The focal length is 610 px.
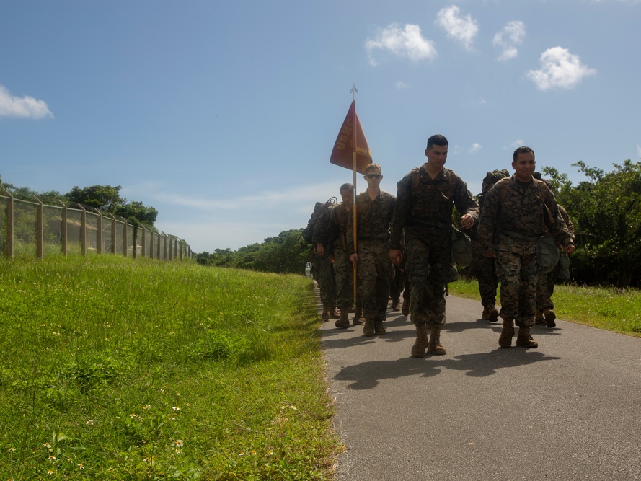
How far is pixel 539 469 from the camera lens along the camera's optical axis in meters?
2.76

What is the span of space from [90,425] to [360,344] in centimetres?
348

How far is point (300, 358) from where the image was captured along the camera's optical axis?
6014mm

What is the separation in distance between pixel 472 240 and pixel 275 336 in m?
3.75

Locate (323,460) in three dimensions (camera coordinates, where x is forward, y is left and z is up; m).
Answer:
(3.05, -0.02, -1.10)

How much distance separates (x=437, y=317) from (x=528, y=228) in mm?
1361

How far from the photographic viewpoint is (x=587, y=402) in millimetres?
3837

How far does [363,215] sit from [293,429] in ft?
17.2

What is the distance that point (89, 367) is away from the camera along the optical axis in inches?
224

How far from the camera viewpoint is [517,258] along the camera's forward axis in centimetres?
630

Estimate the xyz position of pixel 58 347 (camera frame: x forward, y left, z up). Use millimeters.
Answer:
(6701, 2856, -1162)

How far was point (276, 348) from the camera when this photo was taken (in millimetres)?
6392

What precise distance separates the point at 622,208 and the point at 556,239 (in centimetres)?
3743

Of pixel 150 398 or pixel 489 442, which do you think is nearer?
pixel 489 442

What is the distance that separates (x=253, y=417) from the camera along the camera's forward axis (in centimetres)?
388

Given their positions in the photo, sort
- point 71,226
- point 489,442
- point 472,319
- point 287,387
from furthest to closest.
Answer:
point 71,226 → point 472,319 → point 287,387 → point 489,442

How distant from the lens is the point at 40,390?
513 centimetres

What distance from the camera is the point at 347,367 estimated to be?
552cm

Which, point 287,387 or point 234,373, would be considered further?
point 234,373

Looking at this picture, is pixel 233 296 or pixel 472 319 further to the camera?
pixel 233 296

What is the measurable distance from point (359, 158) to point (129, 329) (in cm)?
510

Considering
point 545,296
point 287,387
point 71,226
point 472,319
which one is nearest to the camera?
point 287,387

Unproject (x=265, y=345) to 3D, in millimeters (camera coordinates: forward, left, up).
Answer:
(6559, 588, -1124)
